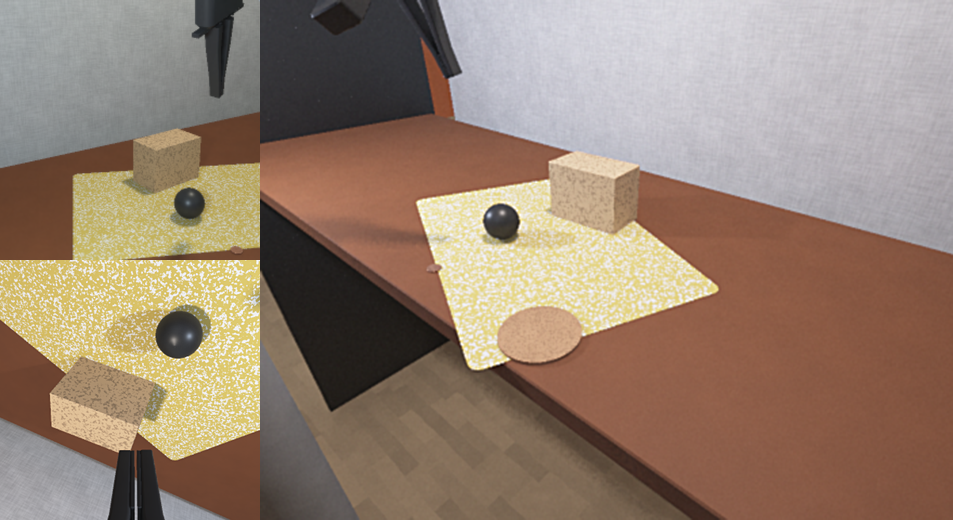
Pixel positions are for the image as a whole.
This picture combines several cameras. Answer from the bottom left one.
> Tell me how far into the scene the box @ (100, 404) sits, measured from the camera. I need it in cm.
33.9 cm
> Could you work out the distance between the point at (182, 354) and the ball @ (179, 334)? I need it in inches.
1.0 in
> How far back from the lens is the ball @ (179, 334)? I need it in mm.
271 mm
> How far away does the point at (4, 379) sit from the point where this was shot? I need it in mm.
512 mm
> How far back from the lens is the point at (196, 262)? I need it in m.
0.268 m
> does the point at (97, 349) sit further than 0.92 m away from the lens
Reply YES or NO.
NO
